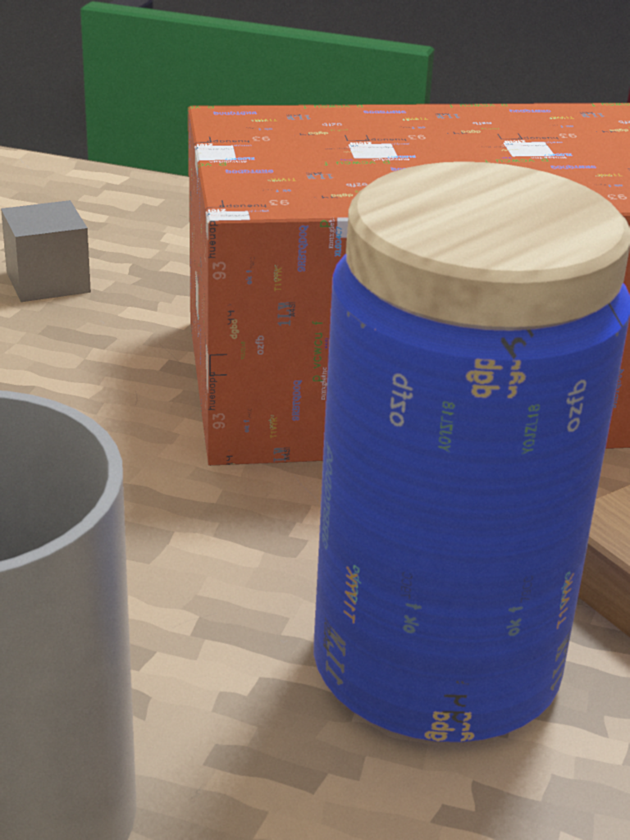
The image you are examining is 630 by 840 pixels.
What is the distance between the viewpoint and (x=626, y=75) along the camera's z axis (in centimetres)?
337.0

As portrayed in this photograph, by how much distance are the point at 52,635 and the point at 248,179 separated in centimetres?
22.5

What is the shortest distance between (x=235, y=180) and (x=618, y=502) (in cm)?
16.7

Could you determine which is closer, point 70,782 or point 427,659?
point 70,782

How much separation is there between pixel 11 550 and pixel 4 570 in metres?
0.081

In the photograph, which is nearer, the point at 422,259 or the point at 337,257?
the point at 422,259

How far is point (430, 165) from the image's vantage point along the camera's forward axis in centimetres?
35.2

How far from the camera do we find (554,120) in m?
0.531

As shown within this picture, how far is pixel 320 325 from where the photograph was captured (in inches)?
18.27

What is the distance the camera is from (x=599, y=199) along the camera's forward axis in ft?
1.106

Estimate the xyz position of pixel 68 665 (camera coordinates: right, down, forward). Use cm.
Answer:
(-5.3, 5.3, 29.4)

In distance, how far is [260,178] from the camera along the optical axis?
0.470m

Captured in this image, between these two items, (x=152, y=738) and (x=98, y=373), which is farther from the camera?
(x=98, y=373)

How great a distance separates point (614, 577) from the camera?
0.416 metres

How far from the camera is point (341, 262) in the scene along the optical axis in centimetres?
34.4

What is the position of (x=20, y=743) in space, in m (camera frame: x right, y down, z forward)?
(-0.064, 0.070, 0.295)

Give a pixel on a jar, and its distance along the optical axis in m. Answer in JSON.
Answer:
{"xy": [464, 442], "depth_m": 0.320}

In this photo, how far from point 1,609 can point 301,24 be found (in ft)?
11.551
